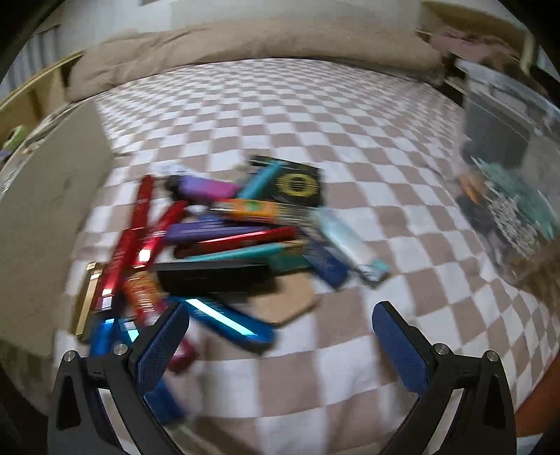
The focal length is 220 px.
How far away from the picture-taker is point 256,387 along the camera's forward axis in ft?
0.350

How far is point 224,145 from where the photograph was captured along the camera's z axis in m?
0.255

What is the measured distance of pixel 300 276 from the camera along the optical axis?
0.148 metres

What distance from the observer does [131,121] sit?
1.060 feet

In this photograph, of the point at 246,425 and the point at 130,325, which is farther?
the point at 130,325

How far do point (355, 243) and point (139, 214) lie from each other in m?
0.196

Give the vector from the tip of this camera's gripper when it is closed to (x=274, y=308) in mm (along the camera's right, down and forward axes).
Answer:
(-6, 7, 6)

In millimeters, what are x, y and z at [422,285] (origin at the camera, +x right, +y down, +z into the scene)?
(115, 36, 148)

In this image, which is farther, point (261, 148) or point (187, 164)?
point (261, 148)

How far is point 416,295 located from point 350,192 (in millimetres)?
120

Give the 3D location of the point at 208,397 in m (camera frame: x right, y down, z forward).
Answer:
(-0.044, 0.094, 0.100)

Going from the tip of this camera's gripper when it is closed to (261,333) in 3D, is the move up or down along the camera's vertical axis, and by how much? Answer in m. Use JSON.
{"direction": "down", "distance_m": 0.019}

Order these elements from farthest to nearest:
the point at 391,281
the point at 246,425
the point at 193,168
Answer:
the point at 193,168, the point at 391,281, the point at 246,425

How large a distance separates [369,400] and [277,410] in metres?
0.056

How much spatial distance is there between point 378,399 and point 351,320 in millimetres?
60

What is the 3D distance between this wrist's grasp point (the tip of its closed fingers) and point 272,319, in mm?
15

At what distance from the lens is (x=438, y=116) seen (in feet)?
1.407

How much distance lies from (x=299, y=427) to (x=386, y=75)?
1.108 m

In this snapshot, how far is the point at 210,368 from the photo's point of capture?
11.2cm

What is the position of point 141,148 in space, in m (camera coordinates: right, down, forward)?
(-0.212, -0.139, 0.254)

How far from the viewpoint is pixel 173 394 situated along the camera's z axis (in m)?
0.098

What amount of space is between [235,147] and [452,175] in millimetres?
341

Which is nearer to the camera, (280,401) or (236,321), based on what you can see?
(280,401)

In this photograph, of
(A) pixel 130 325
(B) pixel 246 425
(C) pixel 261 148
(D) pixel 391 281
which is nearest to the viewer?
(B) pixel 246 425

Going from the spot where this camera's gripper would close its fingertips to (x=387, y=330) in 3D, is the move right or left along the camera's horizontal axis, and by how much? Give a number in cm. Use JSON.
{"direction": "right", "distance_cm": 5.0}

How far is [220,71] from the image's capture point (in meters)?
0.518

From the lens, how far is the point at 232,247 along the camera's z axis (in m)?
0.149
